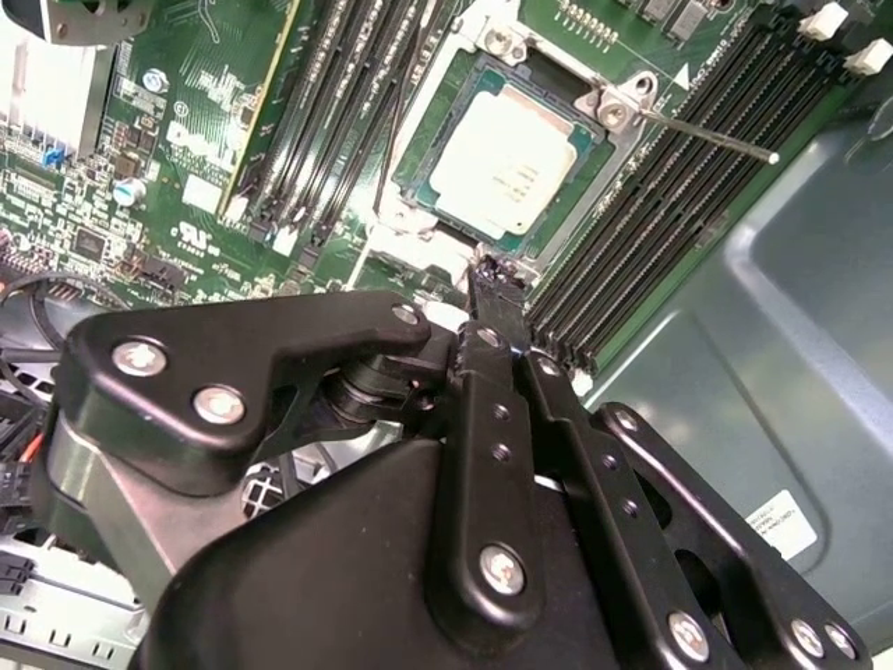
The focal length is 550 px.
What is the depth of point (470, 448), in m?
0.08
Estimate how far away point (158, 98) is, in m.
0.20
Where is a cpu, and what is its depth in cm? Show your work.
Pixel: (511, 162)
Endpoints: (467, 223), (539, 107)
Size in the image = √((539 - 467)² + (223 - 107)²) = 137 px
True size ≈ 4.8 cm
Distance = focal length · true size / size in the image = 550 · 4.8 / 137 = 19.3 cm
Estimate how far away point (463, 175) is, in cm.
19.8
